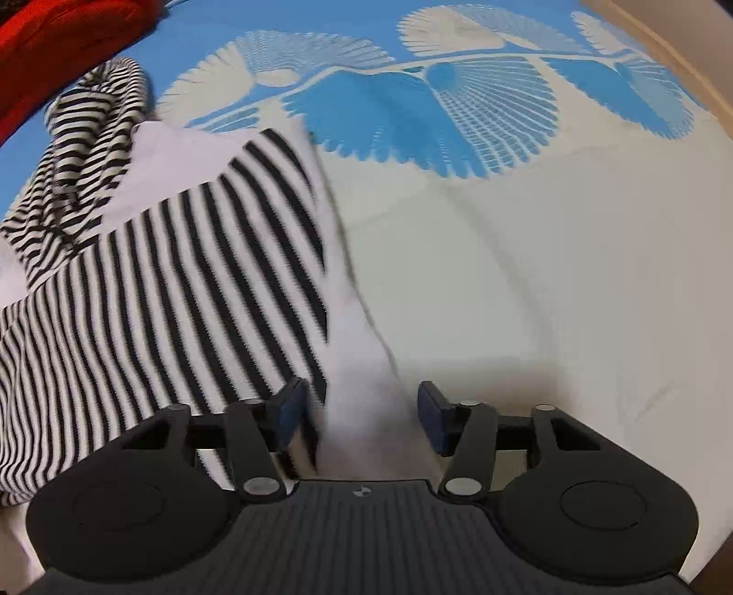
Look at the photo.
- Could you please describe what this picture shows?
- A black-and-white striped garment lies on a pale sheet with a blue fan-like pattern, with a black gripper in the foreground and something red in the top left corner.
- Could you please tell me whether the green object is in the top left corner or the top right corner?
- The object in the top left corner is red, not green.
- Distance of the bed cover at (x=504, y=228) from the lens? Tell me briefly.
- I'd say 19.8 centimeters.
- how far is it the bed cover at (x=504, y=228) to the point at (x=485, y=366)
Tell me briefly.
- It comes to 8.8 centimeters.
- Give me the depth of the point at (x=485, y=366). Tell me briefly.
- Close to 16.9 centimeters.
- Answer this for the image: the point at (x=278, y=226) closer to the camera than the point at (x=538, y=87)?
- yes
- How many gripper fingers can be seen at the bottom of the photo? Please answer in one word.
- Two
